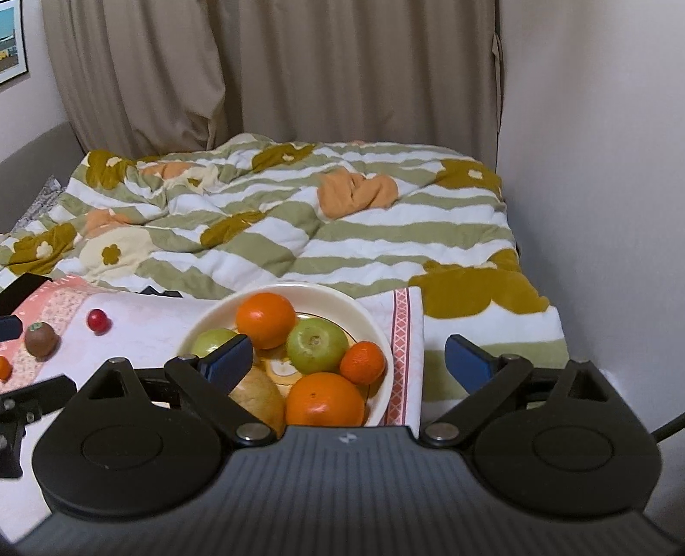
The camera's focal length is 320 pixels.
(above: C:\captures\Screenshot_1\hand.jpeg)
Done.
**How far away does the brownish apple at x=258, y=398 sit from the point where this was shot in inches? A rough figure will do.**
Somewhere near 8 inches.

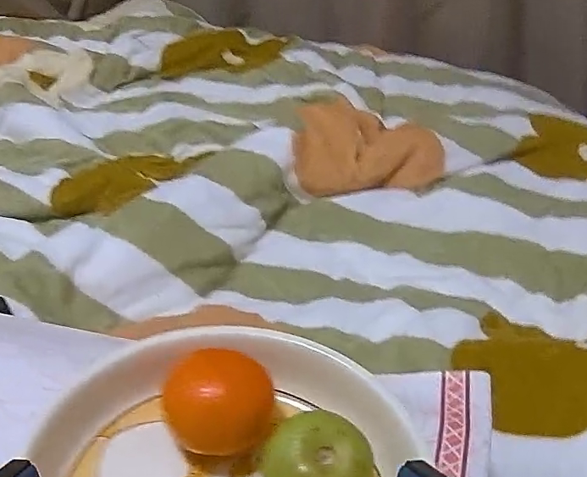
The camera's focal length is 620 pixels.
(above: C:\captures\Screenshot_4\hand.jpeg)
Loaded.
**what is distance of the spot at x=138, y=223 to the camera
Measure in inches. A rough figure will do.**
About 27 inches from the camera.

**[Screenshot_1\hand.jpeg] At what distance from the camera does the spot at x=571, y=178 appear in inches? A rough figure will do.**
Maybe 23 inches.

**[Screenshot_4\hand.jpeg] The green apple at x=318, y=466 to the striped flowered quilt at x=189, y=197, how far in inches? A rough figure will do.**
Best guess: 20 inches.

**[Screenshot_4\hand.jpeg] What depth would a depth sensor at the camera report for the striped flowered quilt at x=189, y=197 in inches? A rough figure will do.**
It's roughly 29 inches from the lens.

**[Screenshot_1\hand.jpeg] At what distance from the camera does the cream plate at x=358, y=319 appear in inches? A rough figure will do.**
Around 12 inches.

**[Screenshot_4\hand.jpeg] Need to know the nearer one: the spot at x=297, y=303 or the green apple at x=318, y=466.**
That's the green apple at x=318, y=466.

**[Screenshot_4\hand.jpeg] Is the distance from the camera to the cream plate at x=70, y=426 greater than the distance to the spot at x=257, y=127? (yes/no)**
no

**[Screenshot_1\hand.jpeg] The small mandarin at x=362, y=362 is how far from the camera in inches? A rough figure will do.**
9 inches, roughly.

